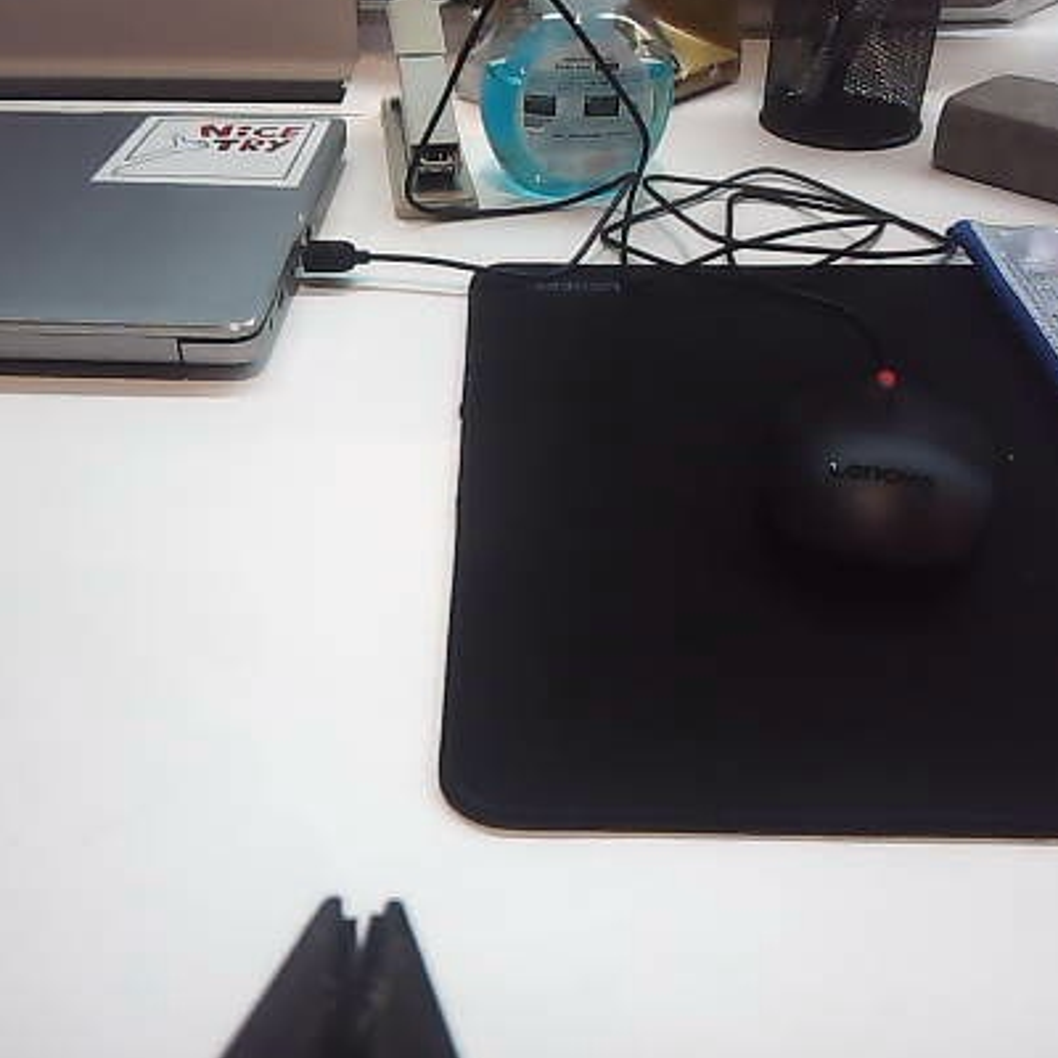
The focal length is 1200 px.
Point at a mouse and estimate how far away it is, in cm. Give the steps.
Location: (882, 472)
Edge pixels: (777, 442), (992, 496)
Apparent size = √((992 − 777)² + (496 − 442)²) = 222 px
True size ≈ 5.8 cm
Depth = focal length × true size / apparent size = 1200 × 5.8 / 222 = 31.4 cm
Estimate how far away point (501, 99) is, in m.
0.549
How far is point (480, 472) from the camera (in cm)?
37.4
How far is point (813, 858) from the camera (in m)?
0.258
